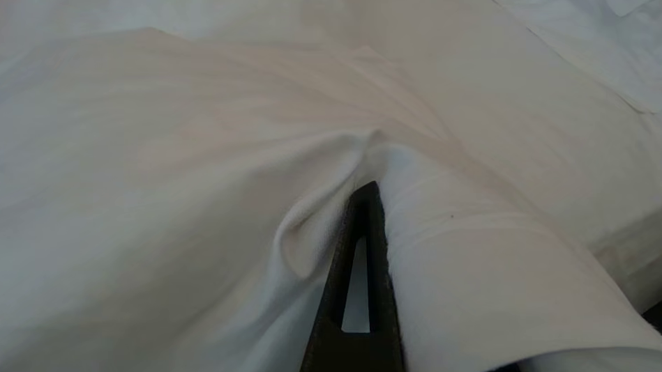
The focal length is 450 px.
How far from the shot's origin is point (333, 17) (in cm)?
36.3

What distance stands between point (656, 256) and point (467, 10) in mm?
335

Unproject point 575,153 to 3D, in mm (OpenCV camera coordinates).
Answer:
(201, -27, 367)

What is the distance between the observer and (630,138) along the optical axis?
1.251 ft

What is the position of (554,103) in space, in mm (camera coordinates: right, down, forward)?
(202, -75, 407)

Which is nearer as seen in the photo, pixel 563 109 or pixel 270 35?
pixel 270 35

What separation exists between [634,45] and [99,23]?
1.545ft

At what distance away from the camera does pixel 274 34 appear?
0.341 metres

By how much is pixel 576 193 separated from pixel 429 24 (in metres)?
0.270

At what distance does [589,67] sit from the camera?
1.438ft

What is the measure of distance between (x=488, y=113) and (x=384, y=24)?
0.619ft

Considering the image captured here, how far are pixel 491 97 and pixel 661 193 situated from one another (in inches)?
6.44

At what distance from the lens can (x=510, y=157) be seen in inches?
14.29

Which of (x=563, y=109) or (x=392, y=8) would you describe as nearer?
(x=563, y=109)

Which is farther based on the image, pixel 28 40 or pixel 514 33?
pixel 514 33

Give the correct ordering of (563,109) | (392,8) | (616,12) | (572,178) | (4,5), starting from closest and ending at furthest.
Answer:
(4,5) → (572,178) → (563,109) → (616,12) → (392,8)

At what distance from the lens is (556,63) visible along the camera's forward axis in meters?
0.448

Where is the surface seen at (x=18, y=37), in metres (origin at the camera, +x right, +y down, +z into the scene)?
(-0.196, -0.093, 0.297)

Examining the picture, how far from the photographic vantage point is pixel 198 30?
1.069 ft

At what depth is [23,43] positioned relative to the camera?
297 millimetres

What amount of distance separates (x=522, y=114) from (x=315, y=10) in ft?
0.650

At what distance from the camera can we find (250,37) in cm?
33.4

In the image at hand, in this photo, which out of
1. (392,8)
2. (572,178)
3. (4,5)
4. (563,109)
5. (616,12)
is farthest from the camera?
(392,8)
